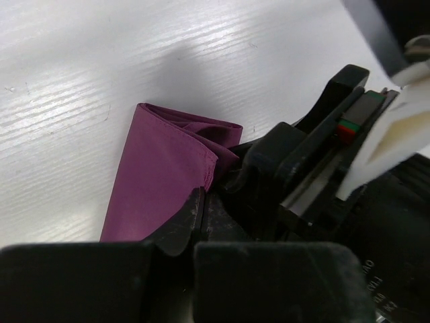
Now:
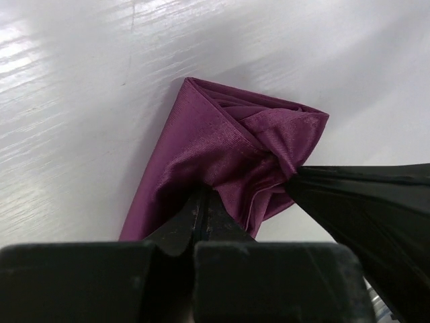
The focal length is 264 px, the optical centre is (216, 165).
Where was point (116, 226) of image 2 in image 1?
[97, 215]
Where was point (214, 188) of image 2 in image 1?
moved
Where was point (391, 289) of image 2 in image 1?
moved
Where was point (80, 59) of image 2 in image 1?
[79, 105]
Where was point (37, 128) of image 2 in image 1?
[51, 144]
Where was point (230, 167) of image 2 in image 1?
moved
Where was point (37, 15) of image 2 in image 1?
[58, 83]
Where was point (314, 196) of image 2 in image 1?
moved
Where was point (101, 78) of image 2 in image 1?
[91, 115]
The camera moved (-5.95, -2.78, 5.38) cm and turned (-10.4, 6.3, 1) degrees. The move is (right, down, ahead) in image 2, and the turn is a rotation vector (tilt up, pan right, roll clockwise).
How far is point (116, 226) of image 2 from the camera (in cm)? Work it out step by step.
In image 1: (97, 215)
Lens distortion: small
Corrected for the turn = (97, 215) rotated by (10.4, -6.3, -1) degrees = (63, 170)
Parallax in y = 170 - 226 = -56 px
Pixels from centre = 170 - 165 = 5 px
Depth = (focal length * move down - pixels from centre * move ahead) / parallax = (264 * (-2.78) - 5 * 5.38) / (-56) = (-733.92 - 26.9) / (-56) = -760.82 / (-56) = 13.6 cm
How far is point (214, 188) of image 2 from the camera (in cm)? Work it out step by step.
In image 1: it moved, so can't triangulate
Depth ~ 13.2 cm
